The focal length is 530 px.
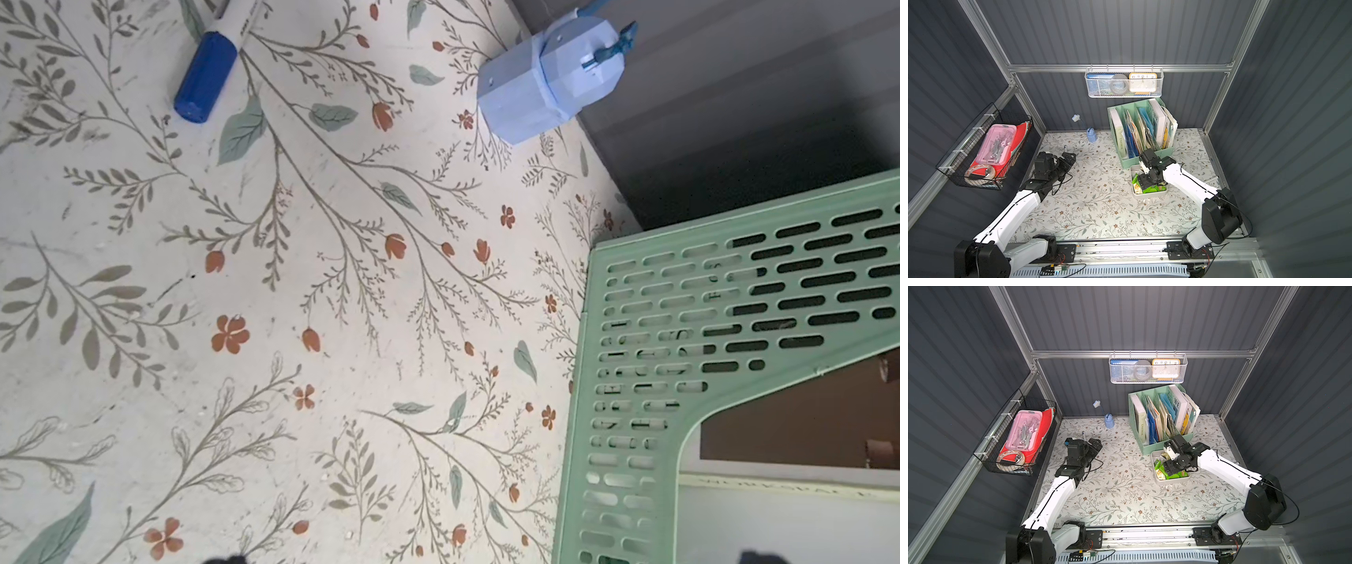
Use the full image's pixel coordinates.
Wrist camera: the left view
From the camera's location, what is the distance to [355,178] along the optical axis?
30.3 cm

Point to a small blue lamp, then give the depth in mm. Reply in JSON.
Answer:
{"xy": [550, 76], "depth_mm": 346}

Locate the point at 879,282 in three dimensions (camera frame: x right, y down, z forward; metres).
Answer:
(0.245, 0.000, 0.287)

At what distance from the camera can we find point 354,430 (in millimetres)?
281

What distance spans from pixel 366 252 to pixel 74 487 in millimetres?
159

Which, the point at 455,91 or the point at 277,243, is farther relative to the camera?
the point at 455,91

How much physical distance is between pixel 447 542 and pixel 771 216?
29.0 cm

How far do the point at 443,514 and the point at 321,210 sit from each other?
17.6 cm

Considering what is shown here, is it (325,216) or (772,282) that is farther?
(772,282)

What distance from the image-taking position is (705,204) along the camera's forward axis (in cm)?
52.5

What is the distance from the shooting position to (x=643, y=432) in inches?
14.10

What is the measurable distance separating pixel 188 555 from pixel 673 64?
466mm

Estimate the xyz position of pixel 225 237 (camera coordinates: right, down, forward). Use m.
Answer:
(-0.102, -0.019, 0.250)

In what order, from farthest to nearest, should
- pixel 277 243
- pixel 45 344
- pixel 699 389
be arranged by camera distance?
pixel 699 389 → pixel 277 243 → pixel 45 344

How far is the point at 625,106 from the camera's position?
49.2cm

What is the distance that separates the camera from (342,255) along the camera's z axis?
29.0cm

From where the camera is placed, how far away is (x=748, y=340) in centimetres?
33.0

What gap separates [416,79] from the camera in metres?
0.346
